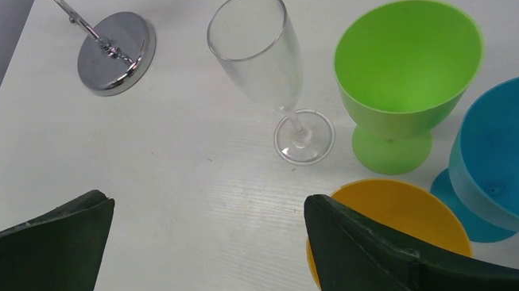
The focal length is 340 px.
Query: From the camera's angle, does the blue cup at (499, 166) head right if it's pushed away from the green cup at (408, 53)? Format: JSON
Result: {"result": "yes"}
Query: Which is horizontally closer to the image's right edge, the green cup at (408, 53) or the blue cup at (499, 166)? Format: JSON
Result: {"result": "the blue cup"}
